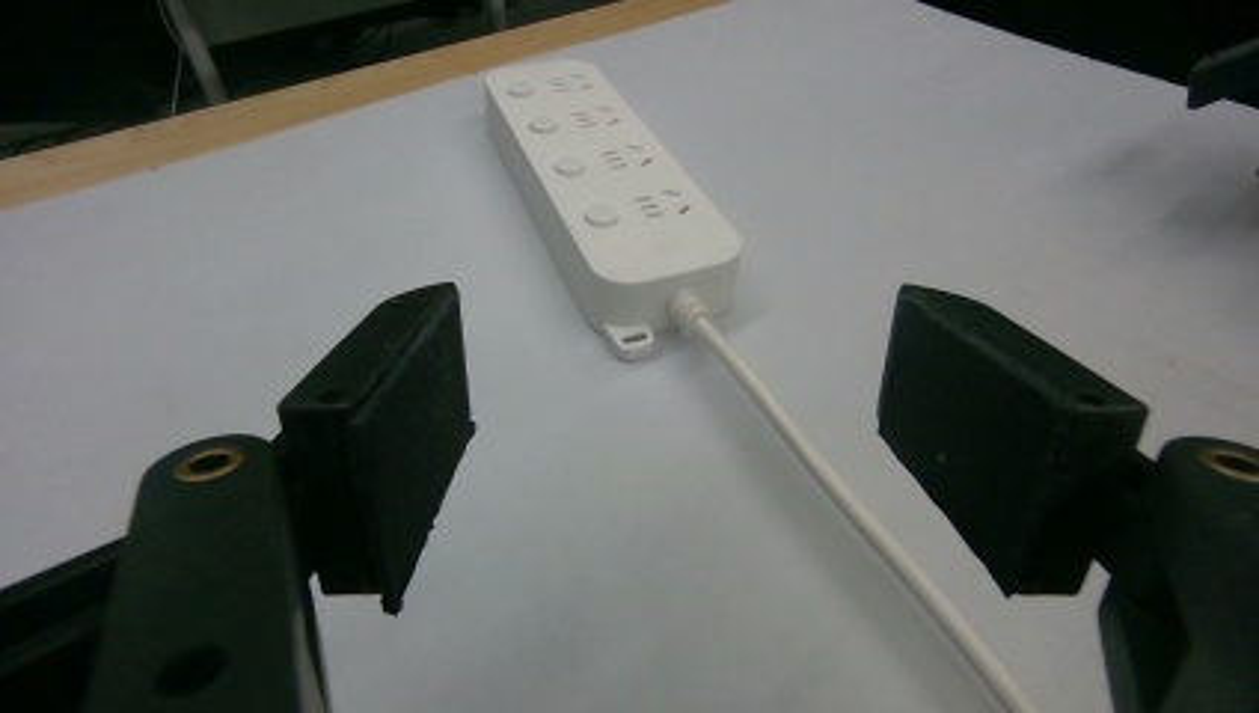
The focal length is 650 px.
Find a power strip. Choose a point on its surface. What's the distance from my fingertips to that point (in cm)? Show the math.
Where the fingertips would meet: pixel (687, 368), depth ≈ 11.2 cm
Power strip: pixel (645, 245), depth ≈ 26.8 cm
Ahead = object depth - fingertip depth = 26.8 - 11.2 = 15.6 cm
Right of the fingertips ≈ -0.3 cm
Down from the fingertips ≈ -4.8 cm
Straight-line distance = sqrt(ahead^2 + right^2 + down^2) = sqrt(15.6^2 + (-0.3)^2 + (-4.8)^2) = 16.3 cm
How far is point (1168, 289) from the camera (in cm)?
31.2
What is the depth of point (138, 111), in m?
1.680
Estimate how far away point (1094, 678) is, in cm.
18.7
